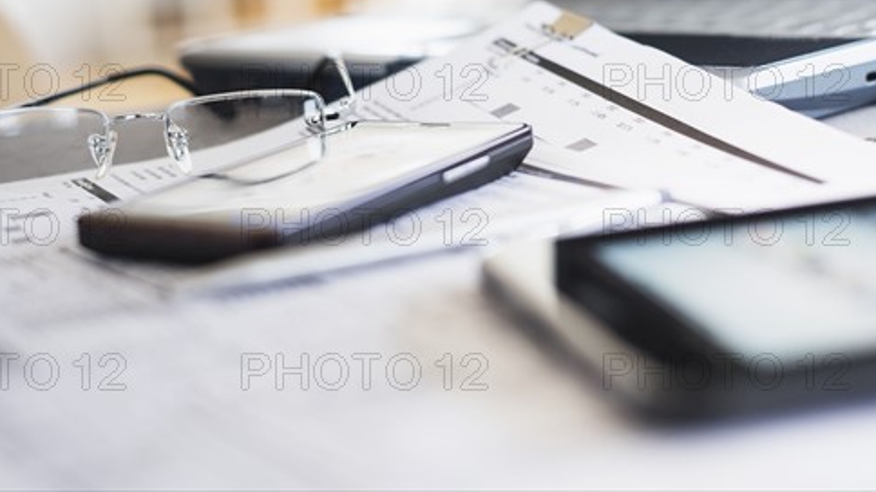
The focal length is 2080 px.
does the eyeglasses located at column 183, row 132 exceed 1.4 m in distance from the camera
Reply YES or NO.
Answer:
NO
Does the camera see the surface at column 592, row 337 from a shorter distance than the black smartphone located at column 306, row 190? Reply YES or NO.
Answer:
YES
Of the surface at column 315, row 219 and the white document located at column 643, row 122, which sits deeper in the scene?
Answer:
white document located at column 643, row 122
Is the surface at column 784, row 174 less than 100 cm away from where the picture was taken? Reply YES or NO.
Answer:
YES
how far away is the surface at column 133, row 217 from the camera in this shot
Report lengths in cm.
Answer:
58.1
